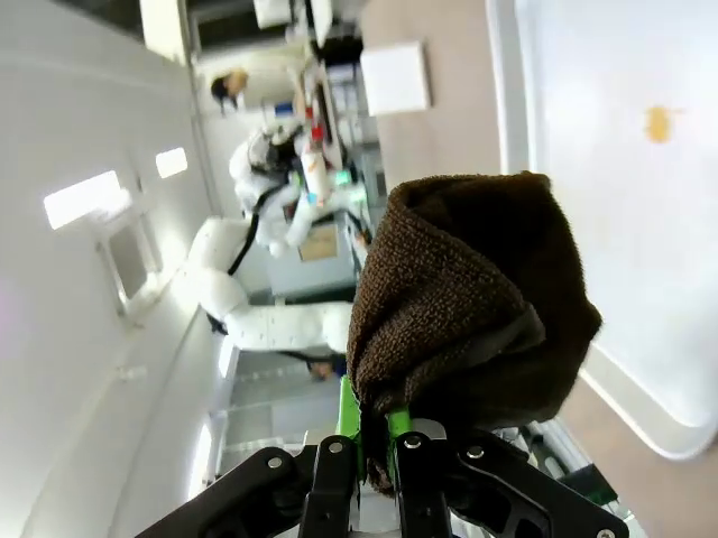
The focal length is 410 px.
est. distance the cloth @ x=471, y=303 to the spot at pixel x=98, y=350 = 2.71 m
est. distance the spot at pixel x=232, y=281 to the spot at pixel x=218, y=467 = 2.97 m
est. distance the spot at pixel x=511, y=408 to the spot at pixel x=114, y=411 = 2.73 m
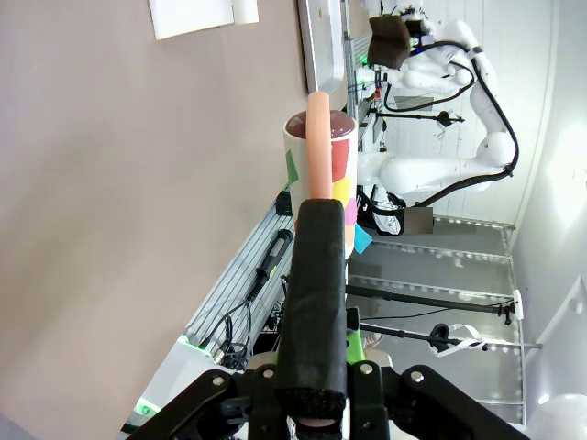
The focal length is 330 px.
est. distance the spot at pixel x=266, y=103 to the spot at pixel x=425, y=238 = 3.91 m
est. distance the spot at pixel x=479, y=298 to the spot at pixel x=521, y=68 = 2.66 m
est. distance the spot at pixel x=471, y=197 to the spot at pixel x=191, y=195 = 4.39 m
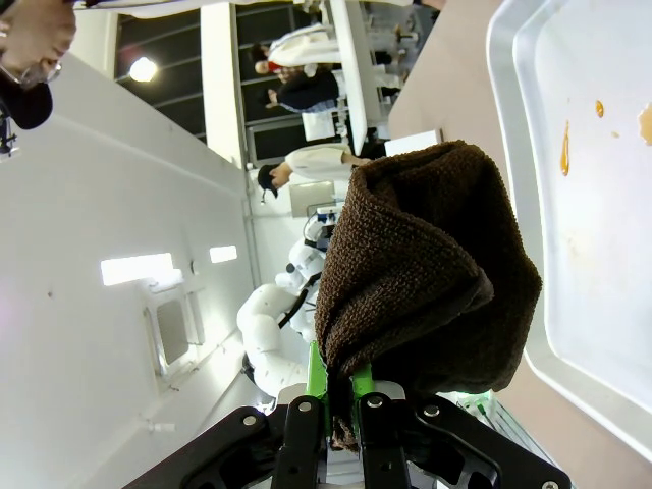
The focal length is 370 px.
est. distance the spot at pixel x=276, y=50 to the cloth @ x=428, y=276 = 3.89 m
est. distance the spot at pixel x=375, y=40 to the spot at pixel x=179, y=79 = 3.38 m
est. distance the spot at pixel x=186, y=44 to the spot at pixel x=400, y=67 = 3.64 m
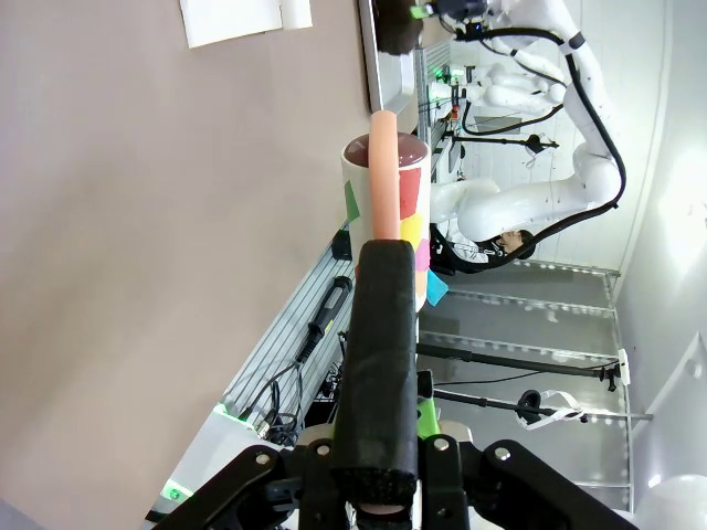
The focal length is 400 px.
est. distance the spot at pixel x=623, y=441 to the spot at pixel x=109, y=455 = 3.64 m
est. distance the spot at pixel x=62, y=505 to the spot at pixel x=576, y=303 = 4.39 m
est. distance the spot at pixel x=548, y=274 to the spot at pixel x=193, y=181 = 4.45 m
